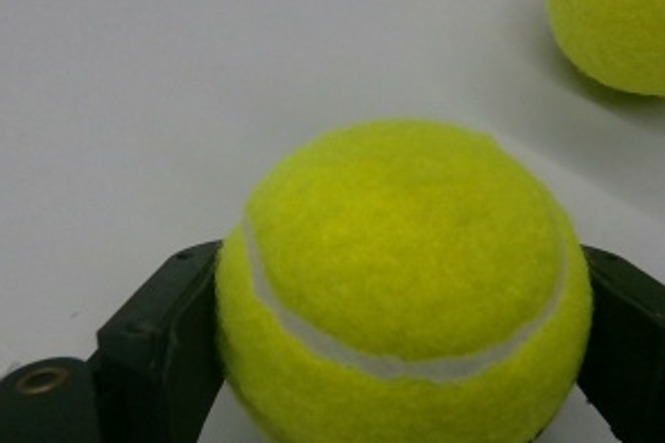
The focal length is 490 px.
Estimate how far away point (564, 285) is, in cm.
7.4
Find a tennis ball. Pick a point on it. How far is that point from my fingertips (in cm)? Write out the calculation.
Where the fingertips would meet: pixel (388, 272), depth ~ 11.2 cm
Tennis ball: pixel (406, 288), depth ~ 6.6 cm
Forward = object depth - fingertip depth = 6.6 - 11.2 = -4.6 cm
Right of the fingertips ~ -0.1 cm
Down from the fingertips ~ -0.1 cm
Distance = sqrt(forward**2 + right**2 + down**2) = sqrt((-4.6)**2 + (-0.1)**2 + (-0.1)**2) = 4.6 cm
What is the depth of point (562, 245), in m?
0.076
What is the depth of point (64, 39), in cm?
16.4
